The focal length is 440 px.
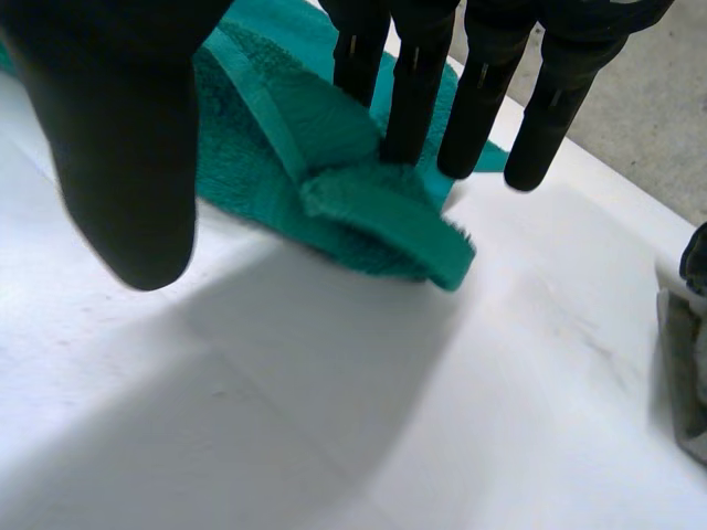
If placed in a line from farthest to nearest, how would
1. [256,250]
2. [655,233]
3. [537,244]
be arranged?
[655,233]
[537,244]
[256,250]

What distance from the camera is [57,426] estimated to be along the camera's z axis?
0.360 feet

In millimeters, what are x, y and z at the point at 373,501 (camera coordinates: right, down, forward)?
(7, 72, 129)

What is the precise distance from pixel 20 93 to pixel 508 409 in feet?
0.81

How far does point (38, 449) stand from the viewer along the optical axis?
105 mm

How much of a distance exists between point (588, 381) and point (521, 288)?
57mm

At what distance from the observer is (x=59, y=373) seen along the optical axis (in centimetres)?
11.8

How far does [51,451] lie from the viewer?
4.16 inches

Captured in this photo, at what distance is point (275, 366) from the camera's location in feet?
0.48

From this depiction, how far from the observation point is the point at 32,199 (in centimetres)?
15.3

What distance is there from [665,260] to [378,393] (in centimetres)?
34.7

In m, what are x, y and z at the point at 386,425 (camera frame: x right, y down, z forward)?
(0.012, 0.056, 0.149)

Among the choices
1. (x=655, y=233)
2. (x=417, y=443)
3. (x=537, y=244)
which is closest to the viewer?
(x=417, y=443)

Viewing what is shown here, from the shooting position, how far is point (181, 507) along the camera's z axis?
10.9 centimetres

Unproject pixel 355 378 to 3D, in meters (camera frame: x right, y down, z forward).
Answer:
(0.002, 0.042, 0.157)

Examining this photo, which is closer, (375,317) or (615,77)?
(375,317)

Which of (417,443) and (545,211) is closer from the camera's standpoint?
(417,443)

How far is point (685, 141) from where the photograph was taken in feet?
1.59

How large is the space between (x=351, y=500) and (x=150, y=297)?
0.298 feet

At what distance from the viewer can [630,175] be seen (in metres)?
0.53

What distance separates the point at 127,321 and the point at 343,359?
7.4cm

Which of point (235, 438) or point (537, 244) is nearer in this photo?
point (235, 438)

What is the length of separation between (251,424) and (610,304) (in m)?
0.24
